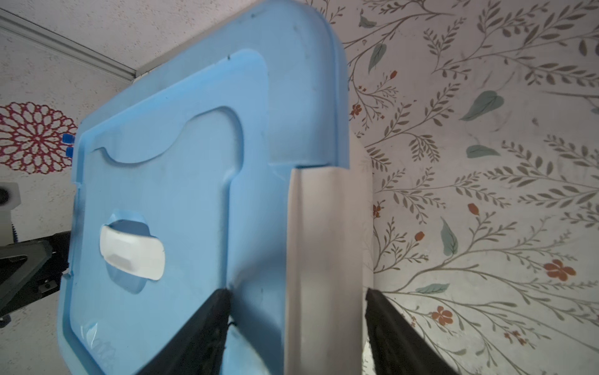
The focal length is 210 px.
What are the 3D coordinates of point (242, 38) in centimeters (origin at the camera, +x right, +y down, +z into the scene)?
(-2.5, -6.2, 9.7)

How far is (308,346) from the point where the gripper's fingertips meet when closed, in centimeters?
2.5

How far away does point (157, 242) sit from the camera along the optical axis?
133 millimetres

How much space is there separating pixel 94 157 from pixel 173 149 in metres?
0.152

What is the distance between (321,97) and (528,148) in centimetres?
20.6

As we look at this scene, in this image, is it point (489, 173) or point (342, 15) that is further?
point (342, 15)

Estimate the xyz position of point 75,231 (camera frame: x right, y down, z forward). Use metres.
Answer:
(-0.244, 0.051, 0.230)

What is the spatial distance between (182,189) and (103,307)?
14.4 cm

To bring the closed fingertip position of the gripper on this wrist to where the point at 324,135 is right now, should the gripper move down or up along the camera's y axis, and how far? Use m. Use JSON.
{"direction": "up", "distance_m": 0.066}

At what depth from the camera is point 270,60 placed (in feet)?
0.285

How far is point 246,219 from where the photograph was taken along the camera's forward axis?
0.095 metres

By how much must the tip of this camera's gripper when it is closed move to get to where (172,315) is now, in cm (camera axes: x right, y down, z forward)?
(-7.3, 2.3, 2.9)

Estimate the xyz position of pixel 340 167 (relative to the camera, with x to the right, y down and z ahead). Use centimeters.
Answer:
(1.5, -0.5, 7.5)

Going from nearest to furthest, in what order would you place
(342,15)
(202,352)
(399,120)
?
(202,352) → (399,120) → (342,15)

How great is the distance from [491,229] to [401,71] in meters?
0.169

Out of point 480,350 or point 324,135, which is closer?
point 324,135

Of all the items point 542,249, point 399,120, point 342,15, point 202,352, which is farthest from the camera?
point 342,15

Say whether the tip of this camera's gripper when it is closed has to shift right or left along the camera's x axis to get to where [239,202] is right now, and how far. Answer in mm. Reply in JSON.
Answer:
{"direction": "left", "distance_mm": 26}

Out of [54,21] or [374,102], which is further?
[54,21]

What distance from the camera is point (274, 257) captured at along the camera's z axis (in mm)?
86

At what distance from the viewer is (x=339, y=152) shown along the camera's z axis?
76mm

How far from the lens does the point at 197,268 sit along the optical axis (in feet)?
0.367

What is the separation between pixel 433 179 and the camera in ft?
0.675

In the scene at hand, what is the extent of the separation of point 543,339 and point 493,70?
209 millimetres

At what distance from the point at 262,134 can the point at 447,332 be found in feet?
0.773

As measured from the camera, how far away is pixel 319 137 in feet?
0.244

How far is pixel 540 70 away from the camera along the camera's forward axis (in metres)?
0.172
